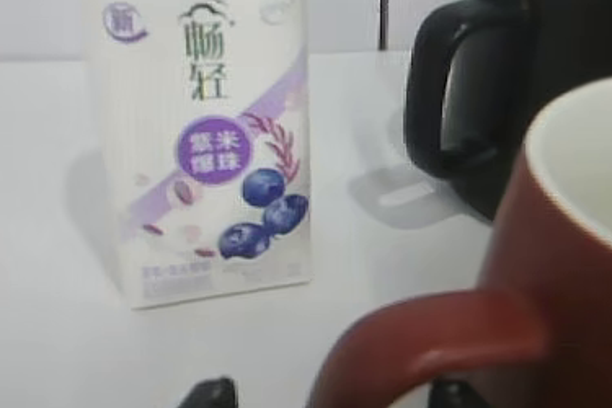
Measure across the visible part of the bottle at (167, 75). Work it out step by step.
Physical size ≈ 5.2 cm
Endpoints: (92, 87), (305, 56)
Apparent size = √((305 − 92)² + (87 − 56)²) = 215 px
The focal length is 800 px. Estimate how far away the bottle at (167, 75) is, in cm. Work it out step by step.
Depth = focal length × physical size / apparent size = 800 × 5.2 / 215 = 19.3 cm
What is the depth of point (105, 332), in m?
0.217
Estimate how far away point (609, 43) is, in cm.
22.0
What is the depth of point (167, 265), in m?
0.217
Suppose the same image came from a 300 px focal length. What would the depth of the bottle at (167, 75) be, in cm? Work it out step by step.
Depth = focal length × physical size / apparent size = 300 × 5.2 / 215 = 7.3 cm
